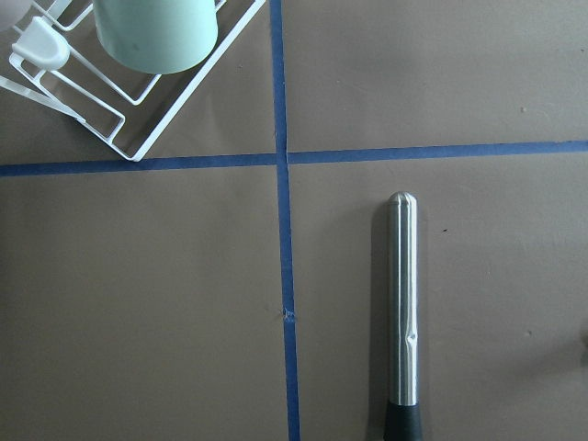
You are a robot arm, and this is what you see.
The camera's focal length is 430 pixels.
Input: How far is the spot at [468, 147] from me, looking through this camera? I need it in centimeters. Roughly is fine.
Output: 36 cm.
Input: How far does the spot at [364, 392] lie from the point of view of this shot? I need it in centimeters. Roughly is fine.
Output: 36 cm.
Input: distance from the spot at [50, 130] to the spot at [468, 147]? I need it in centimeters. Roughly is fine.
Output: 35 cm.
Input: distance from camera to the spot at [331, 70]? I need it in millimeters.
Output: 356 mm.
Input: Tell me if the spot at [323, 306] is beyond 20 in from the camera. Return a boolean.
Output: False
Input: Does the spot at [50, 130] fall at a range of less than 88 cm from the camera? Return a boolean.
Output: True
